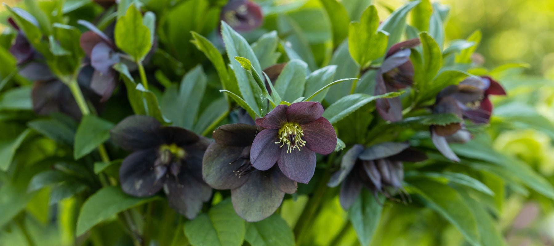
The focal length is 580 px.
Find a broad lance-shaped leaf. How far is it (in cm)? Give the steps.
Location: (105, 206)
Edges: (77, 220), (156, 196)
Apparent span = sqrt((156 - 77)^2 + (220 - 196)^2) = 83 px
Physical span ≈ 5.0 cm
Depth = focal length * physical span / apparent span = 580 * 5.0 / 83 = 34.9 cm
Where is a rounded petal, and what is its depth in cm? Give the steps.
Location: (256, 198)
Edges: (236, 212), (274, 186)
Apparent span = sqrt((274 - 236)^2 + (212 - 186)^2) = 46 px
Physical span ≈ 2.5 cm
Depth = focal length * physical span / apparent span = 580 * 2.5 / 46 = 31.5 cm
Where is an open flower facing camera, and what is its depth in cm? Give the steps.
Location: (162, 163)
Edges: (120, 122), (203, 201)
Apparent span = sqrt((203 - 120)^2 + (201 - 122)^2) = 115 px
Physical span ≈ 7.2 cm
Depth = focal length * physical span / apparent span = 580 * 7.2 / 115 = 36.3 cm
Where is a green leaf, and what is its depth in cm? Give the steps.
Location: (240, 72)
Edges: (223, 21), (258, 113)
Apparent span = sqrt((258 - 223)^2 + (113 - 21)^2) = 98 px
Physical span ≈ 5.5 cm
Depth = focal length * physical span / apparent span = 580 * 5.5 / 98 = 32.6 cm
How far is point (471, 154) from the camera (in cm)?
41.7
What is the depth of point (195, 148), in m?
0.357
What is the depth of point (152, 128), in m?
0.353
